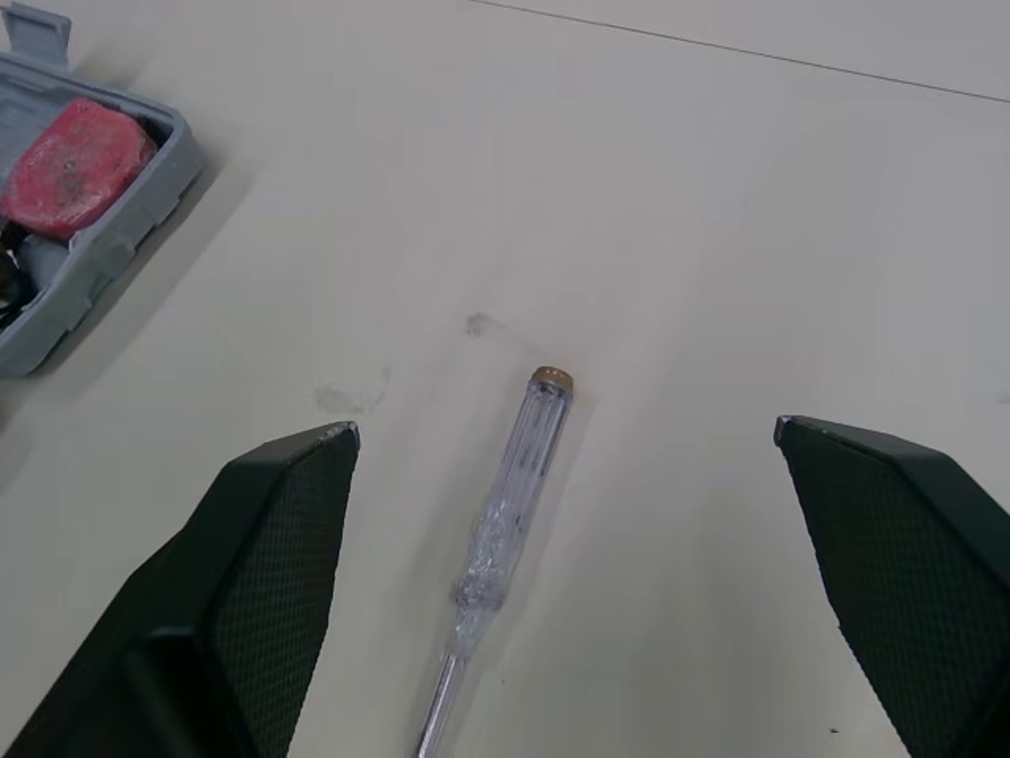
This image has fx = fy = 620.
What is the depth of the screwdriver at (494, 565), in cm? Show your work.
True size ≈ 1.2 cm
Opposite edges: (468, 557), (511, 571)
Size in pixels = √((511 − 468)² + (571 − 557)²) = 45 px
Depth = focal length × true size ÷ size in pixels = 620 × 1.2 ÷ 45 = 16.5 cm
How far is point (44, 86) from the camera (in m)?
0.275
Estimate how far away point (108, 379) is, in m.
0.214
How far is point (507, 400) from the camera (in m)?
0.183
